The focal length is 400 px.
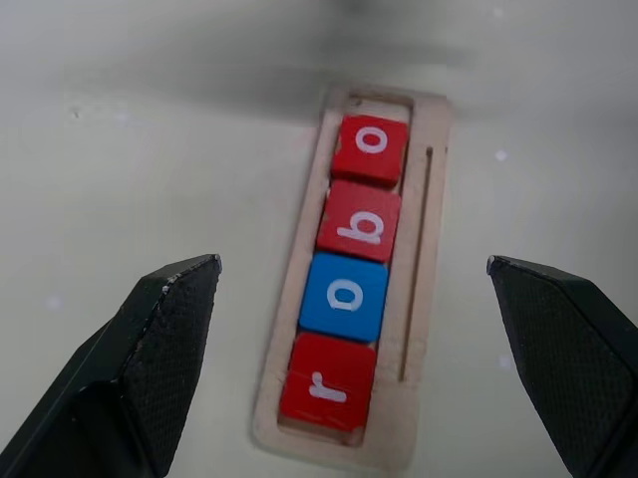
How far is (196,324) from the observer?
8.6cm

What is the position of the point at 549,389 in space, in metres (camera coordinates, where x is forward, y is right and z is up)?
(0.075, 0.045, -0.029)

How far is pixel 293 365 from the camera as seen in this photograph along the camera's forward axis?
0.145 m

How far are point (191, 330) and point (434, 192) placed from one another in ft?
0.420

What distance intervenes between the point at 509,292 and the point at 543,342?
0.055 ft

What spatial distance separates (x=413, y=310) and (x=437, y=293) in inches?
0.52

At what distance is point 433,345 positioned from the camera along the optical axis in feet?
0.510

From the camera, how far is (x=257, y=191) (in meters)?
0.175

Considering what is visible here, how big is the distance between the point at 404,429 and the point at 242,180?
121 mm

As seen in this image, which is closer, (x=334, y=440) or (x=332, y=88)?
(x=334, y=440)

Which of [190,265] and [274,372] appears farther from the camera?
[274,372]

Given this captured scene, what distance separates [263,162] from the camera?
0.179 m

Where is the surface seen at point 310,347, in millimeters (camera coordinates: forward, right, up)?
(148, -3, -40)

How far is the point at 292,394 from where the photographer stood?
0.466 feet

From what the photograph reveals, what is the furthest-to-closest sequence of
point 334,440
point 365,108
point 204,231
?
point 365,108, point 204,231, point 334,440

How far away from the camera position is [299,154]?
18.1 cm

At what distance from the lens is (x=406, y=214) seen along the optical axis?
0.171m

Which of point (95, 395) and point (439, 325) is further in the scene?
point (439, 325)

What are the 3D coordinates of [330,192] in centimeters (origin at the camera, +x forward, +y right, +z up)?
(16.9, 0.5, 2.1)

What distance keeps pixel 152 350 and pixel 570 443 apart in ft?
0.246

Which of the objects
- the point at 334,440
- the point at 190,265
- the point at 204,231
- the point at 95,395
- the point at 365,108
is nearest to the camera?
the point at 95,395

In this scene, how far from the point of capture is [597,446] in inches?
2.48

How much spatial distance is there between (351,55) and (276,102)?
47mm
